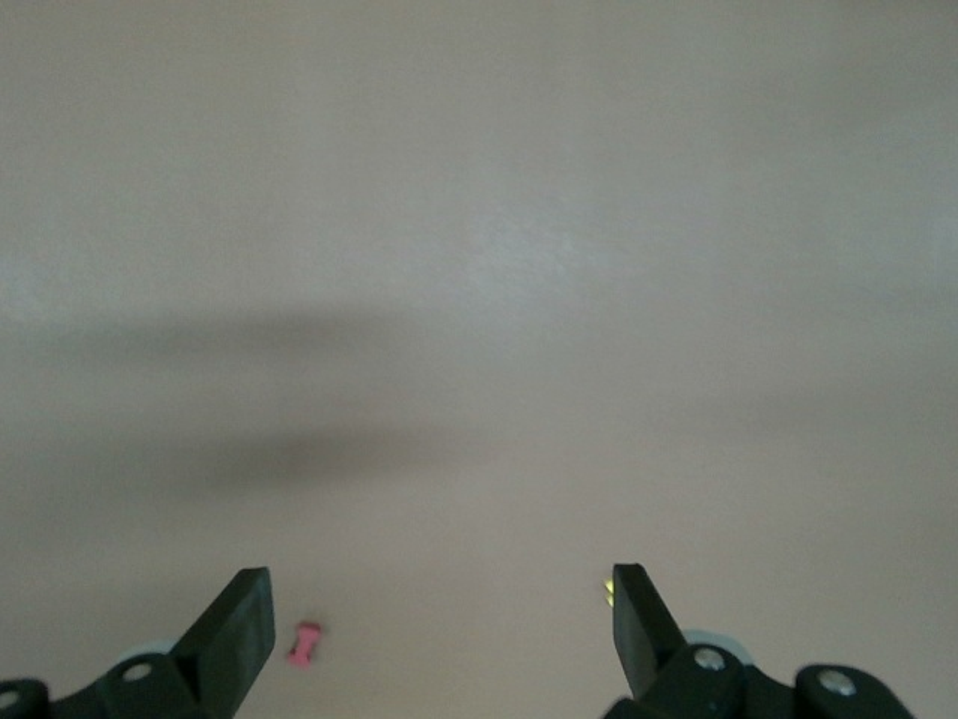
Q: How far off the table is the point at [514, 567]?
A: 0.0 in.
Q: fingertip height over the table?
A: 10.4 in.
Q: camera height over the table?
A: 16.5 in.
